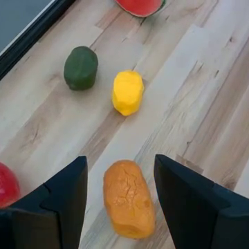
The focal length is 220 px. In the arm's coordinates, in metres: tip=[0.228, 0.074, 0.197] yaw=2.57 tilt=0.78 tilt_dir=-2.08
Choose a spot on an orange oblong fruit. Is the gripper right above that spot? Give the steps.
Orange oblong fruit: pixel (129, 199)
Where the gripper would land: (118, 201)
Error right in the image ≈ 0.013 m
Error up in the image ≈ 0.002 m
Image right, in the arm's axes = (cos(yaw), sin(yaw)) = (cos(2.57), sin(2.57)) = (-0.841, 0.541)
Image up, in the arm's axes = (-sin(yaw), cos(yaw)) = (-0.541, -0.841)
Move = error right · image right + error up · image up = 0.013 · (-0.841, 0.541) + 0.002 · (-0.541, -0.841) = (-0.012, 0.005) m
Target = tip + move = (0.228, 0.074) + (-0.012, 0.005) = (0.216, 0.079) m
Distance to move = √((-0.012)² + 0.005²) = 0.013 m
Lined up (within 0.02 m)? 0.013 < 0.02, so yes
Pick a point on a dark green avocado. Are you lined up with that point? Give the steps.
Dark green avocado: pixel (81, 67)
Where the gripper would land: (118, 201)
Error right in the image ≈ -0.048 m
Error up in the image ≈ 0.196 m
Image right, in the arm's axes = (cos(yaw), sin(yaw)) = (cos(2.57), sin(2.57)) = (-0.841, 0.541)
Image up, in the arm's axes = (-sin(yaw), cos(yaw)) = (-0.541, -0.841)
Move = error right · image right + error up · image up = -0.048 · (-0.841, 0.541) + 0.196 · (-0.541, -0.841) = (-0.066, -0.191) m
Target = tip + move = (0.228, 0.074) + (-0.066, -0.191) = (0.162, -0.117) m
Distance to move = √((-0.066)² + (-0.191)²) = 0.202 m
Lined up (within 0.02 m)? 0.202 ≥ 0.02, so no
